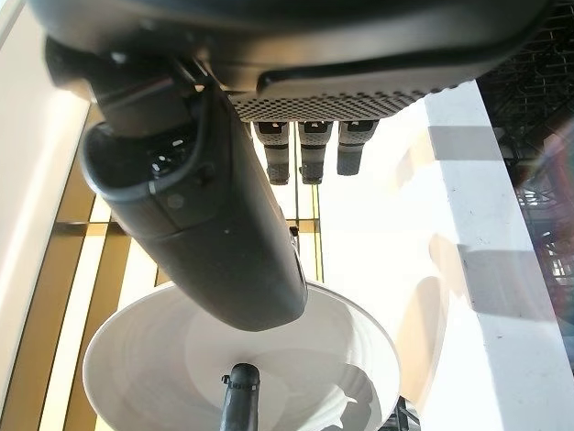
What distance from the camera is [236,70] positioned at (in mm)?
51

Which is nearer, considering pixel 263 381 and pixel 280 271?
pixel 280 271

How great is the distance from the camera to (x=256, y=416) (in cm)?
16.6

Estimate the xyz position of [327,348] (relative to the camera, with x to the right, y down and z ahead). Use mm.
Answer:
(27, 88, 182)

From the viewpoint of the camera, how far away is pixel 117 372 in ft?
0.564

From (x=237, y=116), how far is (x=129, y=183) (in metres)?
0.025

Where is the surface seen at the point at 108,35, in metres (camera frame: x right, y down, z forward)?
(-0.027, -0.027, 0.042)

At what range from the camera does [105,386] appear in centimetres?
16.8

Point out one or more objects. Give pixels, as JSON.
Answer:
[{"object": "plate", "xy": [294, 362]}]

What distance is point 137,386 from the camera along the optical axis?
0.184 meters

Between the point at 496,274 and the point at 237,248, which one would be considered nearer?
the point at 237,248

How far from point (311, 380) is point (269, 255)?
6.59 inches

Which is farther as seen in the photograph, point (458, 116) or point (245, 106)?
point (458, 116)

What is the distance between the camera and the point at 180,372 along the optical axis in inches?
7.54

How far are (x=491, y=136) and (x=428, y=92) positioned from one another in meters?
0.146

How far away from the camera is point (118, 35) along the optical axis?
1.67 inches

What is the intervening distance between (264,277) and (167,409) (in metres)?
0.192

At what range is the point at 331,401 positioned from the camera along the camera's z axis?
0.206m
